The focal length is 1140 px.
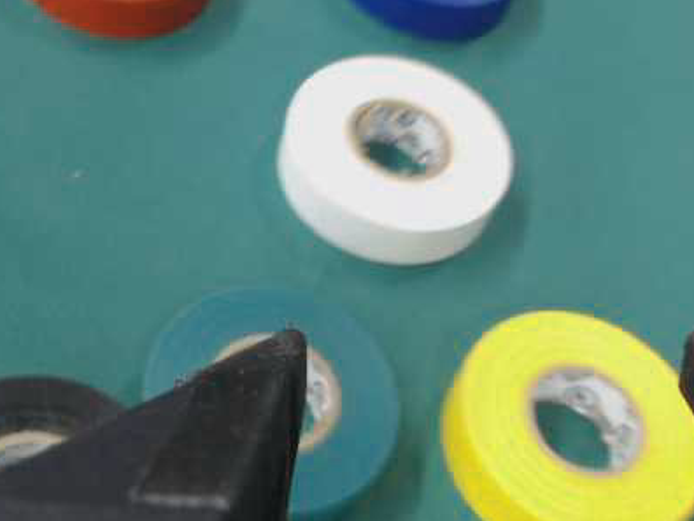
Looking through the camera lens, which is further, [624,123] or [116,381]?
[624,123]

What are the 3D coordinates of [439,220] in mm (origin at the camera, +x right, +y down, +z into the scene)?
(29, -13, 365)

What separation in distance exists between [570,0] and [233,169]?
179 mm

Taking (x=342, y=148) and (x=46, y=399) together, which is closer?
(x=46, y=399)

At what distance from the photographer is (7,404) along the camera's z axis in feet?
0.962

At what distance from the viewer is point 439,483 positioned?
0.331 metres

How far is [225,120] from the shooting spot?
396 millimetres

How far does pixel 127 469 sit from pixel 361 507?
22.9cm

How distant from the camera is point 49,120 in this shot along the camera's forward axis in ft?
1.240

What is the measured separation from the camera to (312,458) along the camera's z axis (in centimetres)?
30.5

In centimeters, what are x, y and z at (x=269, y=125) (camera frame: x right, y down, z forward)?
(-2.7, -4.7, 39.9)

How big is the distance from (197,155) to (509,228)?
4.31 inches

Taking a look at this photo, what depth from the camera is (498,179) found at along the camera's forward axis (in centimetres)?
38.1

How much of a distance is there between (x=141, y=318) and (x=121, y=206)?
0.043 meters

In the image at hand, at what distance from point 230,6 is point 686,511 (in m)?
0.243

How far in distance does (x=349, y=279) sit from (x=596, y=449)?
9.3cm

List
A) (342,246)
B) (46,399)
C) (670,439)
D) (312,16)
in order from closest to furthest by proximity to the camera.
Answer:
(46,399) < (670,439) < (342,246) < (312,16)

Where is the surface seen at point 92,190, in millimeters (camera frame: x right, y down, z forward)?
(-82, -23, 364)

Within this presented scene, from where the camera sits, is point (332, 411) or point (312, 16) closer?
point (332, 411)

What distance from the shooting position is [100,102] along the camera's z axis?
15.26 inches

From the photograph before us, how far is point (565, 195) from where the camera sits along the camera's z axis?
1.353ft

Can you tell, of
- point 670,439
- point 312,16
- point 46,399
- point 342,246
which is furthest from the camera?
point 312,16

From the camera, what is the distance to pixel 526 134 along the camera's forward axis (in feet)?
1.400
